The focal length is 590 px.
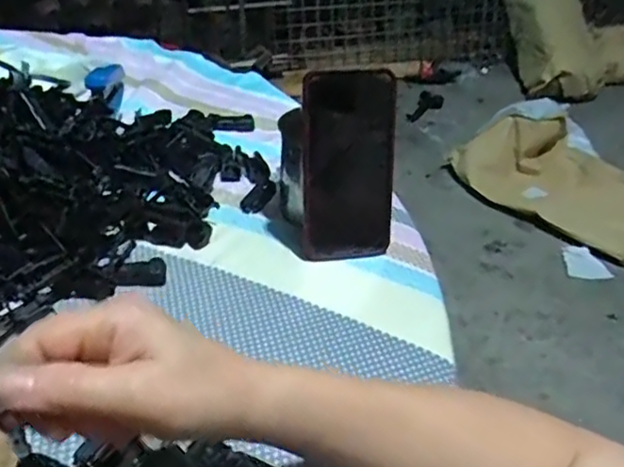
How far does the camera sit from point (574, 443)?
33.9cm

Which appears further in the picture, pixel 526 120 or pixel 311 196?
pixel 526 120

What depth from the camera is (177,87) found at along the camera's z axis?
800 mm

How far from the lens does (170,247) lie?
1.746ft

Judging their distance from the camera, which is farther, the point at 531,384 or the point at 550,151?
the point at 550,151

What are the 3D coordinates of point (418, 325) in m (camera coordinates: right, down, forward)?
(0.089, 0.077, 0.497)

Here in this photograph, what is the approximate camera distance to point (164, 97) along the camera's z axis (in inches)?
30.43

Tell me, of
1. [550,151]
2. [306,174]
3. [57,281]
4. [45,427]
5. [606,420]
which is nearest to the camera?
[45,427]

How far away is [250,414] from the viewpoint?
0.877 ft

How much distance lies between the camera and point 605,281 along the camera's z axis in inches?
72.68

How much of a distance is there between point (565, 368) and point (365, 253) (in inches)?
48.01

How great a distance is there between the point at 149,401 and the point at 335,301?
0.304 m

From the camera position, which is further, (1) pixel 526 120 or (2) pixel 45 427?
(1) pixel 526 120

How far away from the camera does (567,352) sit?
5.160 feet

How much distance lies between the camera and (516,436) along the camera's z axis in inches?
13.03

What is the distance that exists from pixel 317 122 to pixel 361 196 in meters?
0.079

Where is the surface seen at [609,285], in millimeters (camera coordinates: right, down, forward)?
(914, 161, 1827)

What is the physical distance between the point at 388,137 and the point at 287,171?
109mm

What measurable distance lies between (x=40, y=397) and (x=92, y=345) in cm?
2.8

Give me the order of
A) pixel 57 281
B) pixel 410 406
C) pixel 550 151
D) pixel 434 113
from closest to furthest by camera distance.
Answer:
1. pixel 410 406
2. pixel 57 281
3. pixel 550 151
4. pixel 434 113

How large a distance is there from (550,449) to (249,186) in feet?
1.281

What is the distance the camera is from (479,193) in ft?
7.479

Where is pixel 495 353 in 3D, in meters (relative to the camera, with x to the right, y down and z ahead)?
(0.476, 0.312, 1.544)
